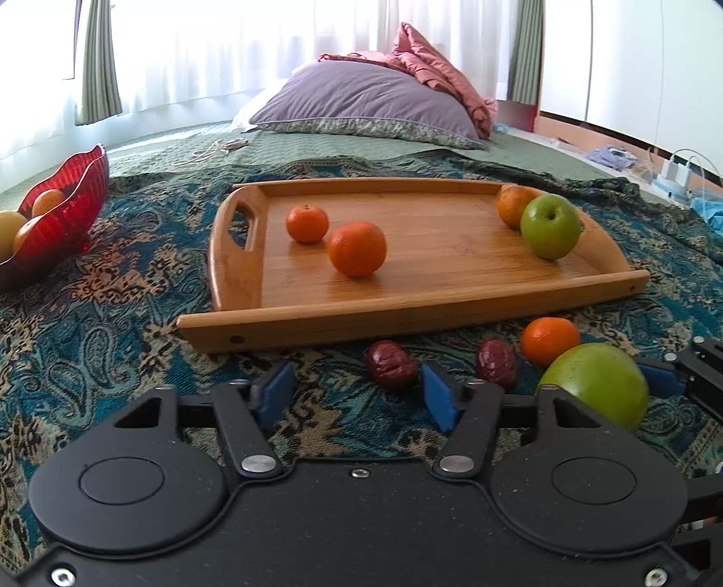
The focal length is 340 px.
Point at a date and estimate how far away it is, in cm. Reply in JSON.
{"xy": [390, 365], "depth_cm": 15.6}
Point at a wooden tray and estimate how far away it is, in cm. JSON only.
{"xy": [452, 311], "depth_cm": 18.7}
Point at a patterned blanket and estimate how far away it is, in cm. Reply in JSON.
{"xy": [113, 316], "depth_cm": 19.3}
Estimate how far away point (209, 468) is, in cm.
5.4
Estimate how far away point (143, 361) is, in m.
0.161
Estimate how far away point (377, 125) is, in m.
0.849
